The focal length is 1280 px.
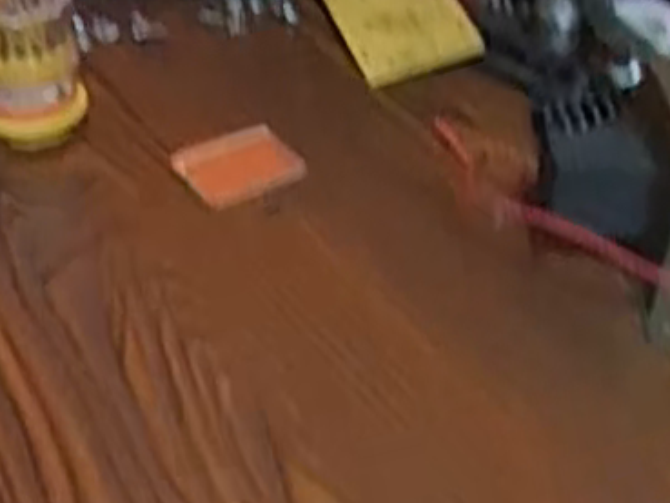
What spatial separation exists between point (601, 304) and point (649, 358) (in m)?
0.029

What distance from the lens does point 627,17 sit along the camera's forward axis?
612mm

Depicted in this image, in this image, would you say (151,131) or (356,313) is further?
(151,131)

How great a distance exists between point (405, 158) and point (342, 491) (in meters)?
0.187

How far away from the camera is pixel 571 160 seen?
478mm

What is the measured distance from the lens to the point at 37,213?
20.67 inches

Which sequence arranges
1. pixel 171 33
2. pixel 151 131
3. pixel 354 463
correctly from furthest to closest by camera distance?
1. pixel 171 33
2. pixel 151 131
3. pixel 354 463

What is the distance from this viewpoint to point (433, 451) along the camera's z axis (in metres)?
0.449

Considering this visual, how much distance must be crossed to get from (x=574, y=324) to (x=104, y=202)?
7.65 inches

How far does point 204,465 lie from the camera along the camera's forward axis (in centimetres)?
44.4

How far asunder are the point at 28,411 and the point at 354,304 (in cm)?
13.1

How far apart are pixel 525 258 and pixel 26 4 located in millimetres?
228

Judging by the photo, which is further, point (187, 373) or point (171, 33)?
point (171, 33)

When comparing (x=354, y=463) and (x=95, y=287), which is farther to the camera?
(x=95, y=287)

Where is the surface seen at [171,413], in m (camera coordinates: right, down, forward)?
(-0.059, 0.058, 0.459)

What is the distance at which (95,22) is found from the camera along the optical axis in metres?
0.625

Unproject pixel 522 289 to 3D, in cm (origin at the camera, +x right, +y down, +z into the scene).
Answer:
(7.2, 1.5, 51.2)

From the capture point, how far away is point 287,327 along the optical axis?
48.3cm

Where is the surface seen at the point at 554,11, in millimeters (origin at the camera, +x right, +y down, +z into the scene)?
(101, -112, 612)

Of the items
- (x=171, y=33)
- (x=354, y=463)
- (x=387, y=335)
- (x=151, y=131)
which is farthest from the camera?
(x=171, y=33)

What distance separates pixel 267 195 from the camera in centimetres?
54.5

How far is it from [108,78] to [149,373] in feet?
0.646

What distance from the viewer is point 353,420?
45.3cm
